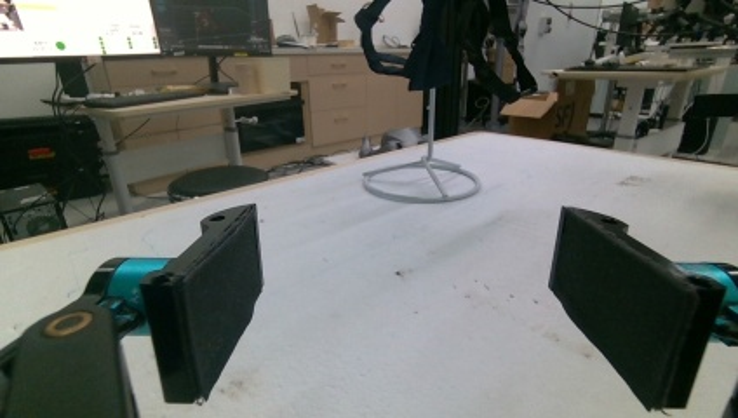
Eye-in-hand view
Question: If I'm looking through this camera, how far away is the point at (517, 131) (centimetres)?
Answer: 219.8 cm

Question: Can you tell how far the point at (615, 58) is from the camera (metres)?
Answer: 1.927 m

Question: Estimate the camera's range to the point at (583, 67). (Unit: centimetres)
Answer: 186.5 cm

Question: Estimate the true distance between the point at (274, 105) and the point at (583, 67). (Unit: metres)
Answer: 1.955 m

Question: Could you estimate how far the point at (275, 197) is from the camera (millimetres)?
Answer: 410 mm

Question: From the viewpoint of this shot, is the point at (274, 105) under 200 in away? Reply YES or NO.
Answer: YES

